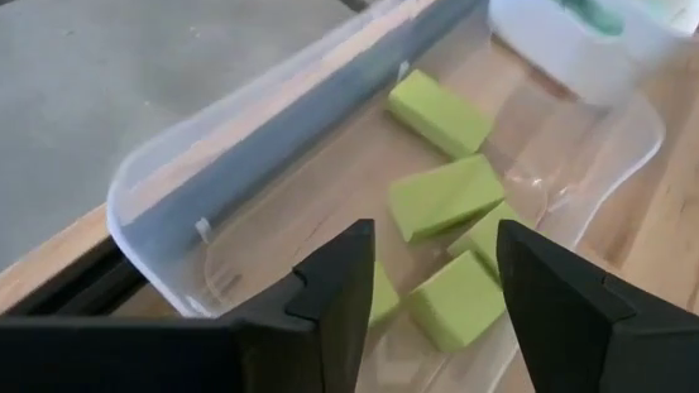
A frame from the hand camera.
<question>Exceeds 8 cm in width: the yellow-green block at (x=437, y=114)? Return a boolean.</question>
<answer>false</answer>
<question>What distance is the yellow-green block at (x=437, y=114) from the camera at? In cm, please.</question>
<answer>roughly 23.9 cm</answer>
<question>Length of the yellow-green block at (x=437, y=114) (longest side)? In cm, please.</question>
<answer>roughly 6.0 cm</answer>
